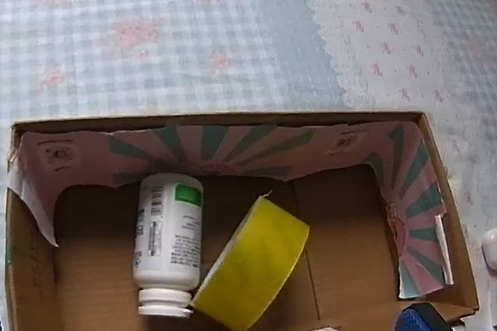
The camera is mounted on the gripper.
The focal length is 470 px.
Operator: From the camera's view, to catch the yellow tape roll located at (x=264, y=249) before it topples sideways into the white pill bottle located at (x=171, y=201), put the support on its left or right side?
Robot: left
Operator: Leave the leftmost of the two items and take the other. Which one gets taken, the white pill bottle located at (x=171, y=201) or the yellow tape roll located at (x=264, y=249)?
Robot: the yellow tape roll
